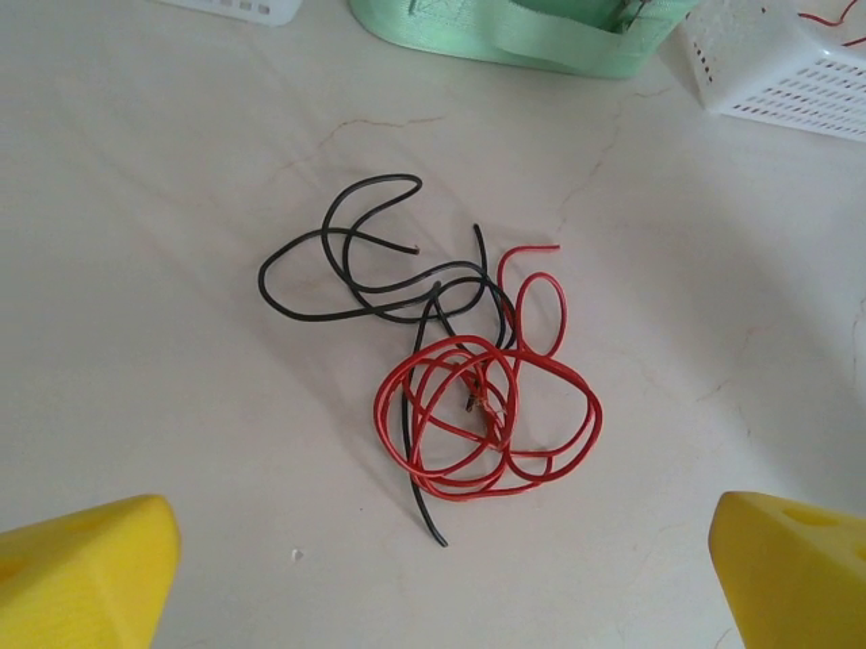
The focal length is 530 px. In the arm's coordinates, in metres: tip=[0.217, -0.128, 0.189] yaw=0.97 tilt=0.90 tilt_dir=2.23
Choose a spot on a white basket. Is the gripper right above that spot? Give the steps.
White basket: pixel (765, 66)
Spot straight below the gripper: (308, 535)
Gap right in the image ≈ 0.290 m
Gap up in the image ≈ 0.314 m
Image right, in the arm's axes = (cos(yaw), sin(yaw)) = (cos(0.97), sin(0.97)) = (0.565, 0.825)
Image up, in the arm's axes = (-sin(yaw), cos(yaw)) = (-0.825, 0.565)
Move = gap right * image right + gap up * image up = 0.290 * (0.565, 0.825) + 0.314 * (-0.825, 0.565) = (-0.095, 0.417) m
Goal = tip + move = (0.217, -0.128) + (-0.095, 0.417) = (0.122, 0.289) m
Distance to move = sqrt((-0.095)^2 + 0.417^2) = 0.428 m
Lined up (within 0.02 m)? 0.428 >= 0.02, so no
